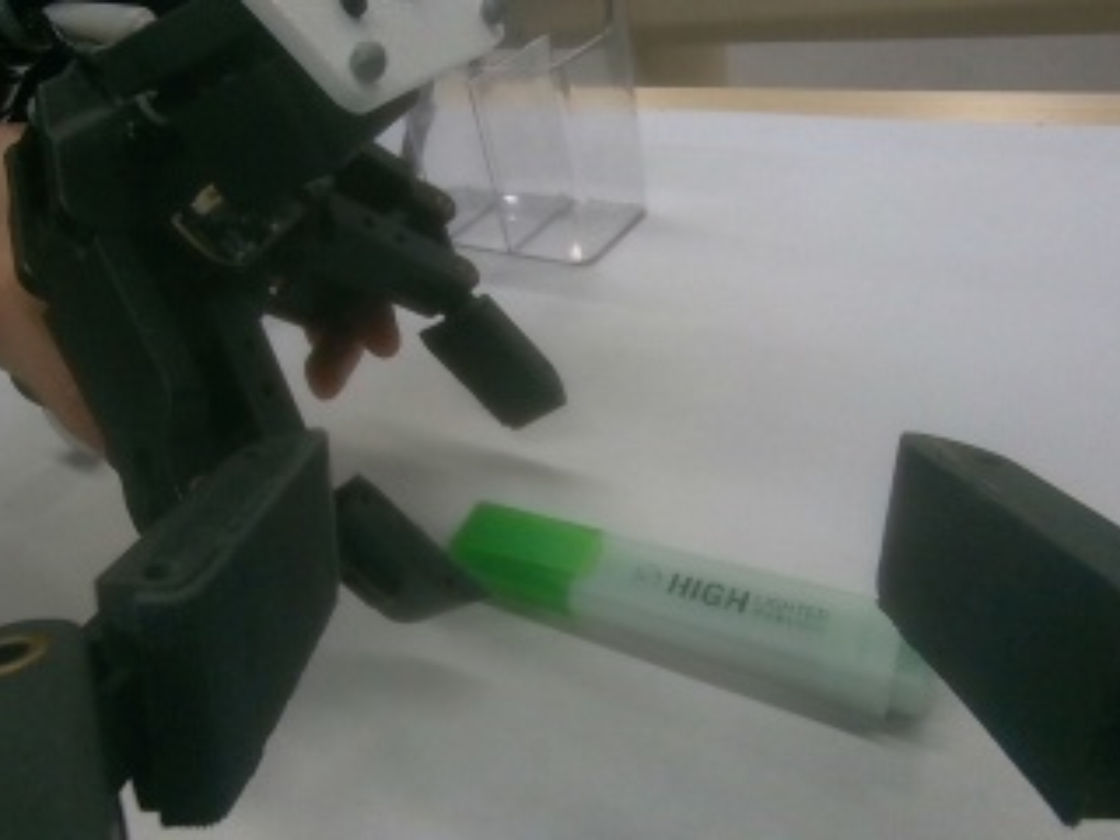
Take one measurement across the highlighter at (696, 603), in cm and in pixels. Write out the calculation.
Real span ≈ 2.3 cm
Opposite edges: (681, 653), (709, 563)
Span in the image = √((709 − 681)² + (653 − 563)²) = 94 px
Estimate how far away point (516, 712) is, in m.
0.185
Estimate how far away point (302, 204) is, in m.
0.170
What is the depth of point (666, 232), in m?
0.348
